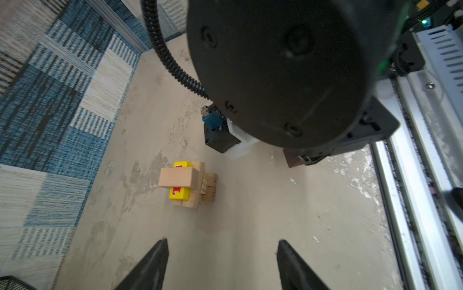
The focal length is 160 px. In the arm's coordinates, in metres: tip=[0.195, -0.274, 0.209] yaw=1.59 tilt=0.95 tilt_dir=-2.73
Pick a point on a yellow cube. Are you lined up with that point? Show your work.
Yellow cube: pixel (179, 194)
Where the gripper would land, going straight down: (280, 218)
Gap right in the picture ≈ -0.142 m
Gap up in the picture ≈ 0.035 m
Picture right, in the arm's axes = (cos(yaw), sin(yaw)) = (cos(1.59), sin(1.59)) = (-0.019, 1.000)
Picture up, in the arm's axes = (-sin(yaw), cos(yaw)) = (-1.000, -0.019)
Move = gap right × picture right + gap up × picture up = -0.142 × (-0.019, 1.000) + 0.035 × (-1.000, -0.019) = (-0.032, -0.143) m
New position = tip + move = (0.195, -0.274) + (-0.032, -0.143) = (0.163, -0.417) m
Length of the move = √((-0.032)² + (-0.143)²) = 0.147 m
Lined up (within 0.02 m)? 0.147 ≥ 0.02, so no
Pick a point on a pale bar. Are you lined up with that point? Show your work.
Pale bar: pixel (178, 177)
Where the gripper would land, going straight down: (280, 218)
Gap right in the picture ≈ -0.137 m
Gap up in the picture ≈ 0.059 m
Picture right, in the arm's axes = (cos(yaw), sin(yaw)) = (cos(1.59), sin(1.59)) = (-0.019, 1.000)
Picture up, in the arm's axes = (-sin(yaw), cos(yaw)) = (-1.000, -0.019)
Move = gap right × picture right + gap up × picture up = -0.137 × (-0.019, 1.000) + 0.059 × (-1.000, -0.019) = (-0.056, -0.138) m
New position = tip + move = (0.195, -0.274) + (-0.056, -0.138) = (0.139, -0.412) m
Length of the move = √((-0.056)² + (-0.138)²) = 0.149 m
Lined up (within 0.02 m)? 0.149 ≥ 0.02, so no
